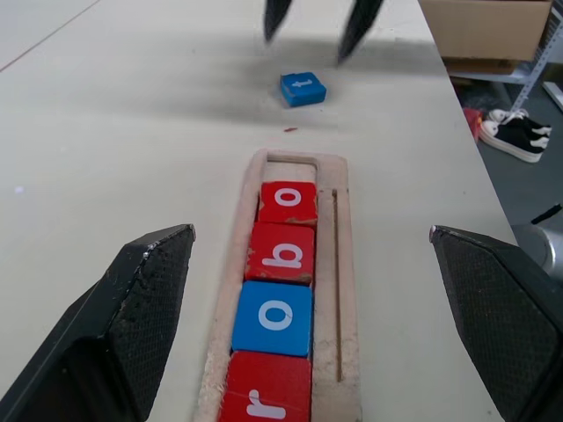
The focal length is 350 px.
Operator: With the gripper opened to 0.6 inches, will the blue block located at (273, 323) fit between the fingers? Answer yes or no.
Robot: No
